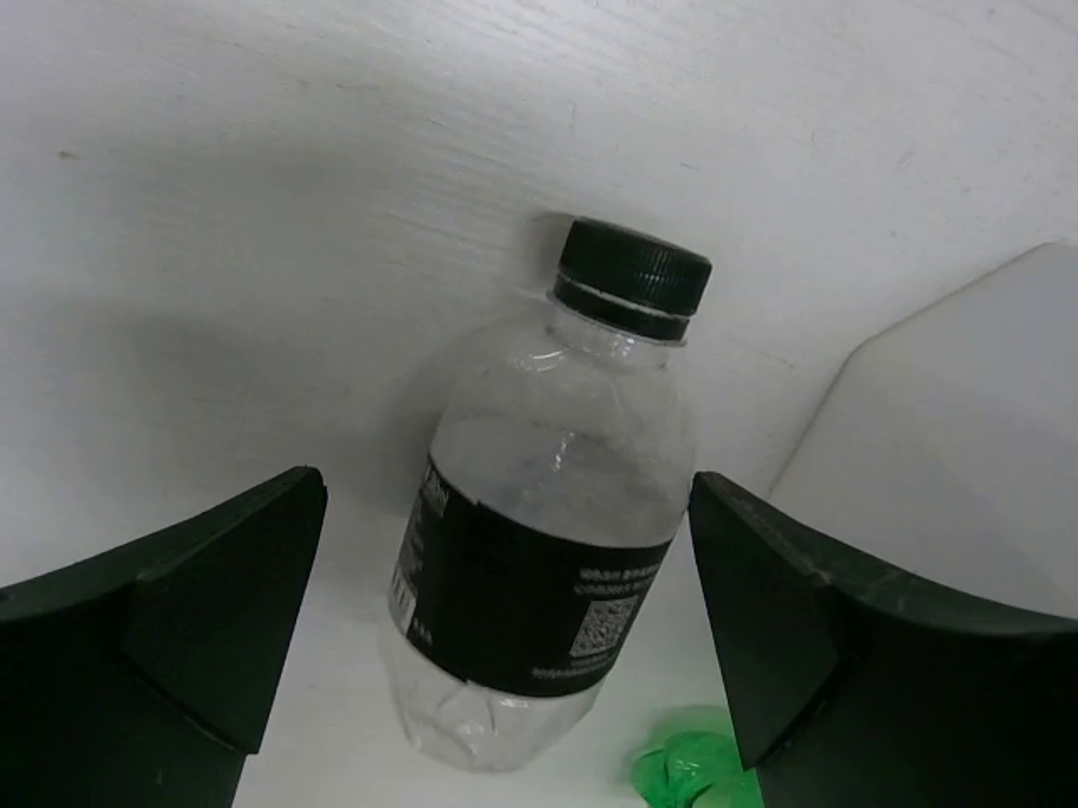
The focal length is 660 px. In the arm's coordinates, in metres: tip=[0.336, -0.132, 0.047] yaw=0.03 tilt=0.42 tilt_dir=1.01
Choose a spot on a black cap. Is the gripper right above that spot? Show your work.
Black cap: pixel (615, 265)
Going straight down, the gripper lands at: (502, 484)
Offset right in the picture ≈ 0.025 m
Offset up in the picture ≈ 0.047 m
Picture right, in the arm's axes = (cos(yaw), sin(yaw)) = (cos(0.03), sin(0.03)) = (1.000, 0.030)
Picture up, in the arm's axes = (-sin(yaw), cos(yaw)) = (-0.030, 1.000)
Move = offset right * picture right + offset up * picture up = 0.025 * (1.000, 0.030) + 0.047 * (-0.030, 1.000) = (0.024, 0.048) m
Goal = tip + move = (0.336, -0.132) + (0.024, 0.048) = (0.360, -0.084) m
Distance to move = sqrt(0.024^2 + 0.048^2) = 0.054 m
Lined up (within 0.02 m)? 0.054 >= 0.02, so no
